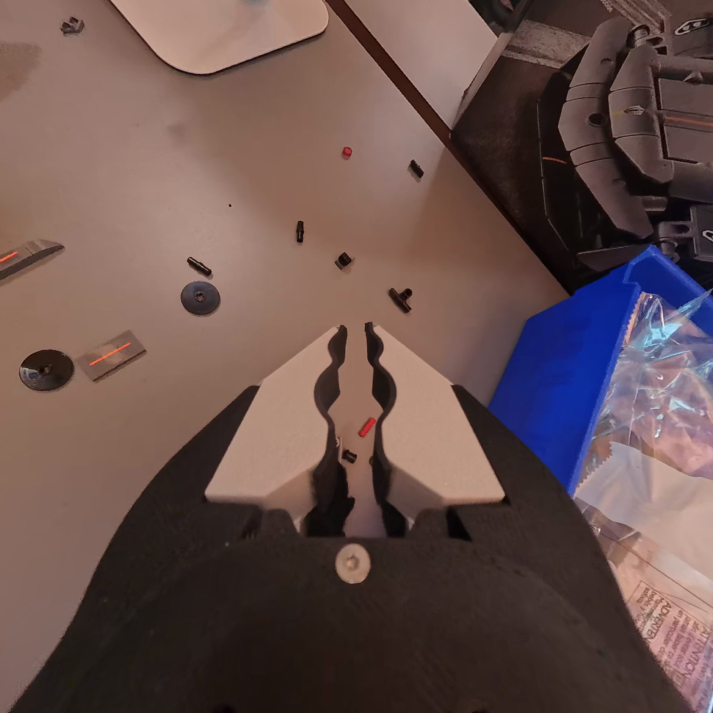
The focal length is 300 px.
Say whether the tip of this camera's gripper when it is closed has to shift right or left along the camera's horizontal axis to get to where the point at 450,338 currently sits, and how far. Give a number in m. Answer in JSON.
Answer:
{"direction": "right", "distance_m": 0.080}

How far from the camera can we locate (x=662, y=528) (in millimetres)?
131

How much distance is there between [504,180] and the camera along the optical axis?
11.25 inches

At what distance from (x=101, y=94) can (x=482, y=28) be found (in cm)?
40.6

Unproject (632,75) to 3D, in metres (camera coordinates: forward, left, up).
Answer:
(0.190, -0.175, 0.178)

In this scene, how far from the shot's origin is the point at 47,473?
6.54 inches

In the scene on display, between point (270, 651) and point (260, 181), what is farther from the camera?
point (260, 181)

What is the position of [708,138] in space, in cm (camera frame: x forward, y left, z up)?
(18.3, -21.5, 13.3)

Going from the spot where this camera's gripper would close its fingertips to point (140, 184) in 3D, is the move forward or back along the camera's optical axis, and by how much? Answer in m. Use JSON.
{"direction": "forward", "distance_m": 0.057}

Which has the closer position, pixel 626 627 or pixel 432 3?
pixel 626 627

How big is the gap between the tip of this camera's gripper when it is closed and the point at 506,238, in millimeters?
230

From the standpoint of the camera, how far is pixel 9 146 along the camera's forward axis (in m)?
0.19

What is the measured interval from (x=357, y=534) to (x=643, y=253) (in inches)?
10.32

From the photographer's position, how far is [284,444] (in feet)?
0.24

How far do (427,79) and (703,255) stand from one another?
0.956 feet

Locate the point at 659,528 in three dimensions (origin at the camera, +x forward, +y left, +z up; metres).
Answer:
(0.131, -0.133, -0.075)

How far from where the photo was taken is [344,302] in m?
0.24

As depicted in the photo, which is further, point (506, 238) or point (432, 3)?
point (432, 3)

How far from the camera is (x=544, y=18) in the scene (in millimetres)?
203

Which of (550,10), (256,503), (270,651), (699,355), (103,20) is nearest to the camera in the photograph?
(270,651)

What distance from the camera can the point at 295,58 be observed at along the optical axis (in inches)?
10.50

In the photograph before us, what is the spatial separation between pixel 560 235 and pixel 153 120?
350 millimetres

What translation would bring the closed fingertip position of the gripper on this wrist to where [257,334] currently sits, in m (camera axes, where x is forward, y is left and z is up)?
(0.060, 0.071, 0.001)

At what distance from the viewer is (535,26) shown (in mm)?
209

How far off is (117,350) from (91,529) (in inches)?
4.04

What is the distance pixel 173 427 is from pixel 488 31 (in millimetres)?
529

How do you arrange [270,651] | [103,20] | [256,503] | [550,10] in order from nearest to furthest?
[270,651], [256,503], [550,10], [103,20]
